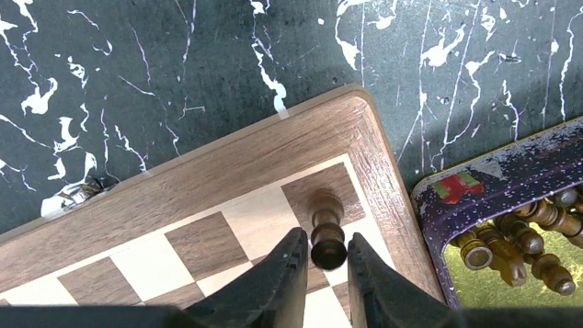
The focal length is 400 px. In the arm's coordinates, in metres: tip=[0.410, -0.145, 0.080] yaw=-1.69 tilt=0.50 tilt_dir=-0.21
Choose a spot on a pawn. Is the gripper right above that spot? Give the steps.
Pawn: pixel (324, 206)
Where the gripper would land: (325, 238)
Offset right in the image ≈ 0.000 m
Offset up in the image ≈ -0.001 m
Image right, in the arm's axes = (cos(yaw), sin(yaw)) = (cos(-1.69), sin(-1.69)) = (-0.119, -0.993)
Image up, in the arm's axes = (-sin(yaw), cos(yaw)) = (0.993, -0.119)
Move = offset right * image right + offset up * image up = 0.000 * (-0.119, -0.993) + (-0.001) * (0.993, -0.119) = (-0.001, 0.000) m
Goal = tip + move = (0.410, -0.145) + (-0.001, 0.000) = (0.409, -0.145) m
Distance to move = sqrt((-0.001)^2 + 0.000^2) = 0.001 m
Lined up (within 0.02 m)? 0.001 < 0.02, so yes
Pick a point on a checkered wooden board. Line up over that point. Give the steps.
Checkered wooden board: pixel (172, 265)
Where the gripper would land: (325, 238)
Offset right in the image ≈ -0.074 m
Offset up in the image ≈ -0.034 m
Image right, in the arm's axes = (cos(yaw), sin(yaw)) = (cos(-1.69), sin(-1.69)) = (-0.119, -0.993)
Image up, in the arm's axes = (-sin(yaw), cos(yaw)) = (0.993, -0.119)
Move = offset right * image right + offset up * image up = -0.074 * (-0.119, -0.993) + (-0.034) * (0.993, -0.119) = (-0.025, 0.078) m
Goal = tip + move = (0.410, -0.145) + (-0.025, 0.078) = (0.385, -0.067) m
Distance to move = sqrt((-0.025)^2 + 0.078^2) = 0.082 m
Already lined up (within 0.02 m)? 0.082 >= 0.02, so no
